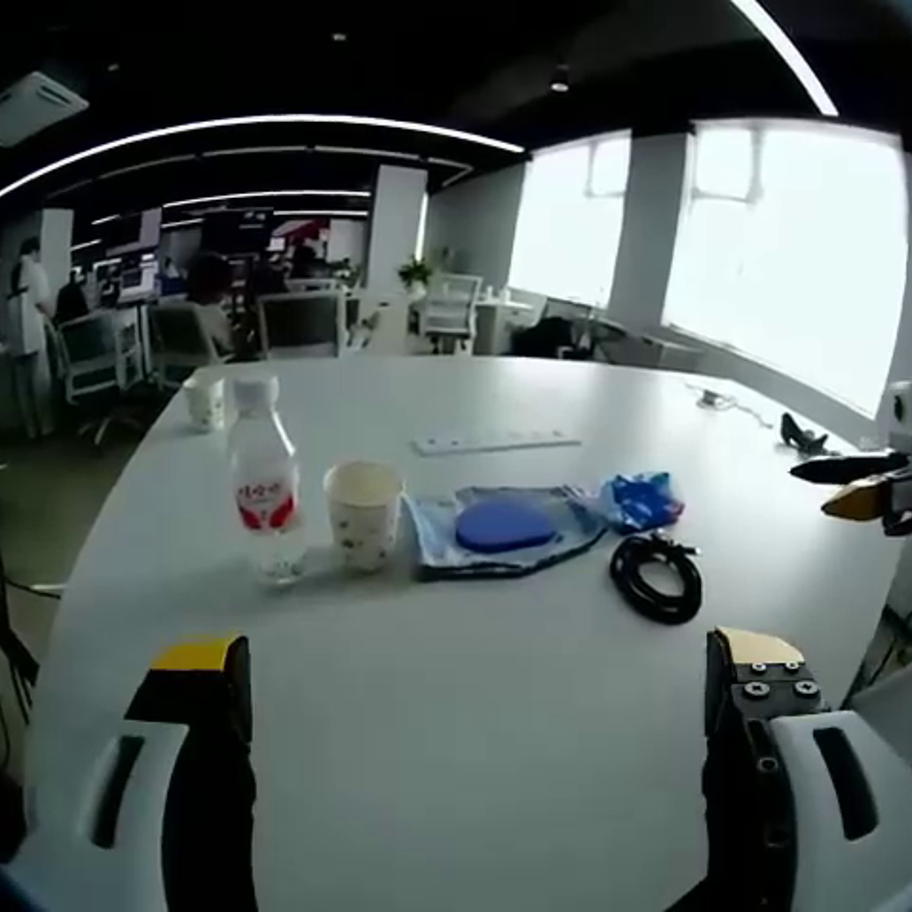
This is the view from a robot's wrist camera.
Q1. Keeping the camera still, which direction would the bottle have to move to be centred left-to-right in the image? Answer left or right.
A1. right

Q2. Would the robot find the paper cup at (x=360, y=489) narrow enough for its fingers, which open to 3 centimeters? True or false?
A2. false

